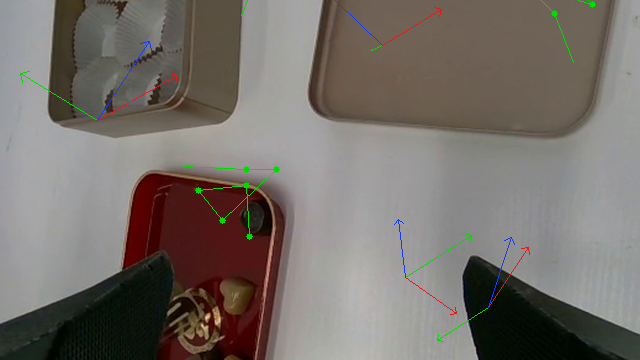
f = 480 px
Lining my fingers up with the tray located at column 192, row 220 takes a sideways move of 11.2 cm to the left.
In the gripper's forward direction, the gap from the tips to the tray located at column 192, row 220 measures 17.7 cm.
